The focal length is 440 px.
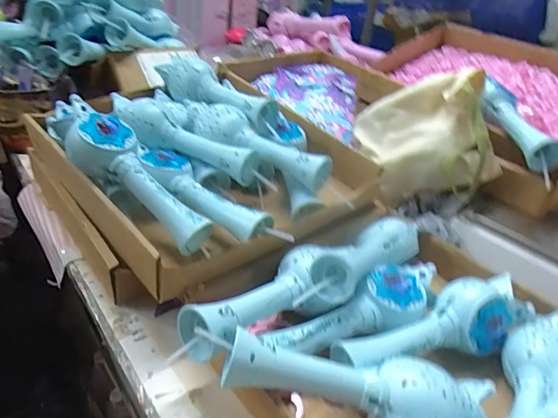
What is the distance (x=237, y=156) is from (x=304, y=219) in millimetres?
119

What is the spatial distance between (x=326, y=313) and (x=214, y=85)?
42.5 centimetres

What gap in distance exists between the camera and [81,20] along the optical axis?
2.559ft

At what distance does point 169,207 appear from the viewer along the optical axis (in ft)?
1.637

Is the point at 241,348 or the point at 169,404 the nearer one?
the point at 241,348

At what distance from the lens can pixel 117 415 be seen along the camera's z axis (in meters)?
0.866

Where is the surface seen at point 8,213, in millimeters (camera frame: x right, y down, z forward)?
(-466, 8, 753)

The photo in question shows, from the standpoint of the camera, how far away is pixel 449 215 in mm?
662

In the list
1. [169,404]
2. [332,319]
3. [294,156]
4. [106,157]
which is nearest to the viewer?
[169,404]

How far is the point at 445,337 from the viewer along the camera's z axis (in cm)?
45.4

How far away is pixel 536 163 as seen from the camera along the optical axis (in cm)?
60.6

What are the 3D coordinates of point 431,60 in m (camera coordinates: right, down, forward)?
(0.333, -0.324, 0.954)

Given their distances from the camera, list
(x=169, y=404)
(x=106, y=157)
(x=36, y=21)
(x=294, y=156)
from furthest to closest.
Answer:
1. (x=36, y=21)
2. (x=294, y=156)
3. (x=106, y=157)
4. (x=169, y=404)

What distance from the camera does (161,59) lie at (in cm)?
80.3

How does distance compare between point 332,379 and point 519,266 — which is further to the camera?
point 519,266

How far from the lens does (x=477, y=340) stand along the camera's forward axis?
462 millimetres

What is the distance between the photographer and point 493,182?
26.29 inches

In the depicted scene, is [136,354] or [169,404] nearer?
[169,404]

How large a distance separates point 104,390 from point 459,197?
796mm

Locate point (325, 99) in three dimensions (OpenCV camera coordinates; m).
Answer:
(0.100, -0.234, 0.935)

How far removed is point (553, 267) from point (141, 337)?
52.1cm

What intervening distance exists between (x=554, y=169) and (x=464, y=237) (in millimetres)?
162

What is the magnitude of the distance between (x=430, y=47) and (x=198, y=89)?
1.982ft
